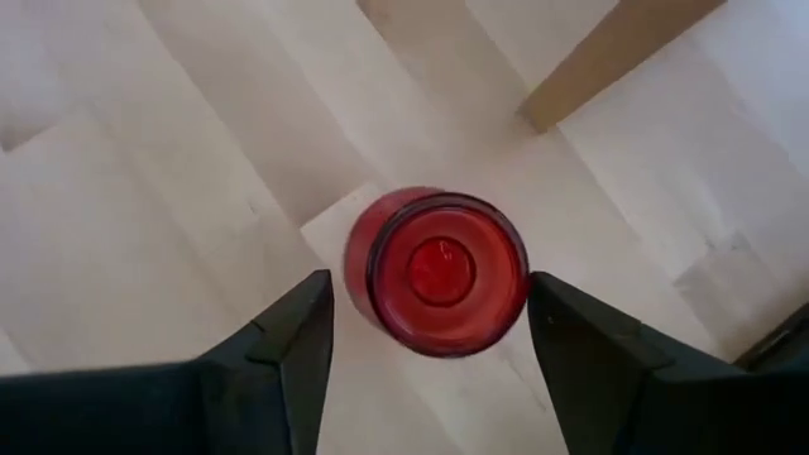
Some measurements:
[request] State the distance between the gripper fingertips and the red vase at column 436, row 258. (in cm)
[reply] 1.1 centimeters.
